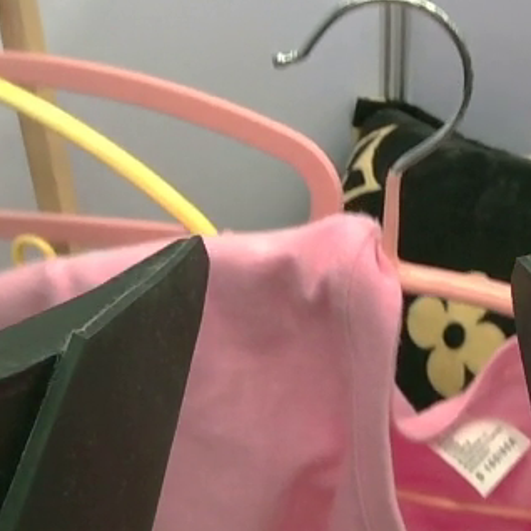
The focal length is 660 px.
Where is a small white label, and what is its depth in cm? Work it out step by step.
Pixel: (481, 451)
Edges: (459, 472), (504, 422)
Size in pixels = sqrt((504 - 459)**2 + (472 - 422)**2) = 67 px
Actual size ~ 2.6 cm
Distance = focal length * actual size / size in pixels = 660 * 2.6 / 67 = 25.6 cm
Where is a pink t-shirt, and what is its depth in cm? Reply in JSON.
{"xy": [308, 473], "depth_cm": 22.9}
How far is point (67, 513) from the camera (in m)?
0.082
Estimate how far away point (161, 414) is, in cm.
12.0
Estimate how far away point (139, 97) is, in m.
0.330
